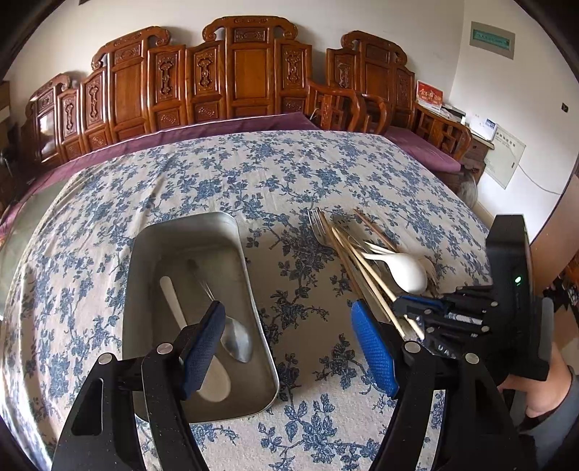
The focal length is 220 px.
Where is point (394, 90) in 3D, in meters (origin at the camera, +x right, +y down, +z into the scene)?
(0.725, -1.016, 1.181)

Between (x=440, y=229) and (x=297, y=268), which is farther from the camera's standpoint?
(x=440, y=229)

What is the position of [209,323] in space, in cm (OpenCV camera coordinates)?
(-3.7, 4.1, 9.3)

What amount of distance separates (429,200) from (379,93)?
46.95 inches

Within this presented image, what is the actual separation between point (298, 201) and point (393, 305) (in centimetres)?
22.1

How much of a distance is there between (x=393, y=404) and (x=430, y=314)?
0.097 meters

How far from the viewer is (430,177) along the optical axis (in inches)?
20.14

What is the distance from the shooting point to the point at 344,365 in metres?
0.186

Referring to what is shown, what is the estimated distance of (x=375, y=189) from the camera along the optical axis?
417mm

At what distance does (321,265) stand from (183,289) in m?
0.168

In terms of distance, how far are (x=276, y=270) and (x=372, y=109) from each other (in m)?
0.918

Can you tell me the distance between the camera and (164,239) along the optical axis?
0.241 m

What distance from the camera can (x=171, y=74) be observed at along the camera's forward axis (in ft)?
2.774

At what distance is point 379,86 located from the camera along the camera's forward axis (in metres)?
1.156

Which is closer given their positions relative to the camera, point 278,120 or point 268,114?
point 278,120

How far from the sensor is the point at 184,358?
68 millimetres

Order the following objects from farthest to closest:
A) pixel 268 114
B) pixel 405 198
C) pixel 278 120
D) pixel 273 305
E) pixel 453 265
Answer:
pixel 268 114
pixel 278 120
pixel 405 198
pixel 453 265
pixel 273 305

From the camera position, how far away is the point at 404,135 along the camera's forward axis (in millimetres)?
1100

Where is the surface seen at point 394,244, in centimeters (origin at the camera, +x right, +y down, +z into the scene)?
(15.8, 1.2, 31.1)

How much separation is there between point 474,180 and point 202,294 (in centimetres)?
194.8

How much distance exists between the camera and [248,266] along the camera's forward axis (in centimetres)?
26.4

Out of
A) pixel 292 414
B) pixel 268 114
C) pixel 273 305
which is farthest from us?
pixel 268 114

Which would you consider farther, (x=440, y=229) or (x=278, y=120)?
(x=278, y=120)
